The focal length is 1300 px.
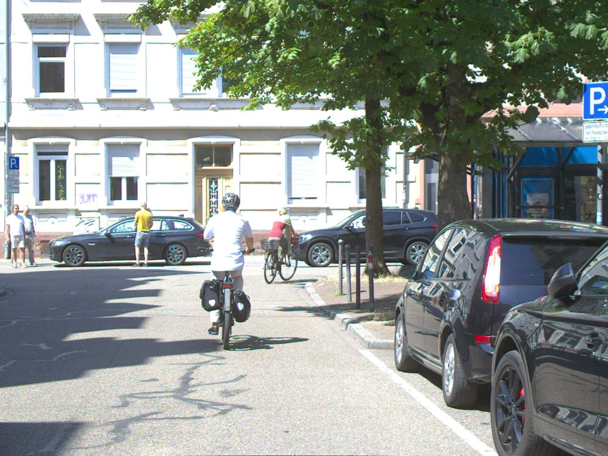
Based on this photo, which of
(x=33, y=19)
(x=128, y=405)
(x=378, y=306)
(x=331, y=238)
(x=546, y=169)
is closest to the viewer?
(x=128, y=405)

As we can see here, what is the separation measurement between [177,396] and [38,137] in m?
33.1

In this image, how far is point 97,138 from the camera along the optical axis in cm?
4319

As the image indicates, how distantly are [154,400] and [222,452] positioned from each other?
264 centimetres

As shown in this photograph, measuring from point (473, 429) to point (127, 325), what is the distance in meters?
9.52

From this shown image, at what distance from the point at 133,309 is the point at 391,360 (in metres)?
8.18

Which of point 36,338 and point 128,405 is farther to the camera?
point 36,338

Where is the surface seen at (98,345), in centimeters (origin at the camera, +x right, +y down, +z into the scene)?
(-249, 142, 1577)

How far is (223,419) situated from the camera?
10017 mm

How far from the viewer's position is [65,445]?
8656 mm

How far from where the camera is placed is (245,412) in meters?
10.4

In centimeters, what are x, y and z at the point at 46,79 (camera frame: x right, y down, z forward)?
(-856, -491, 4311)

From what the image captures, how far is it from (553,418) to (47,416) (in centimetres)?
436

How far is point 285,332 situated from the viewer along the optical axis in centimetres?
1776

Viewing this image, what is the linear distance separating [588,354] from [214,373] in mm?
6617

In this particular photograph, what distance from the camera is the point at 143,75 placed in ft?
143

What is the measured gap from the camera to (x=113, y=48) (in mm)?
43222

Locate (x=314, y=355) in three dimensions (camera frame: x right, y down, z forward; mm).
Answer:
(117, 1460, 15044)

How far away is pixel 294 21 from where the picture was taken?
17936mm

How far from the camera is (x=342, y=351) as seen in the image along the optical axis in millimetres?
15526

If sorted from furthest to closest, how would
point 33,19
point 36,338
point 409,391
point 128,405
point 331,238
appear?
1. point 33,19
2. point 331,238
3. point 36,338
4. point 409,391
5. point 128,405

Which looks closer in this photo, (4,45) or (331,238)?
(331,238)

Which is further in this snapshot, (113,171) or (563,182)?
(113,171)
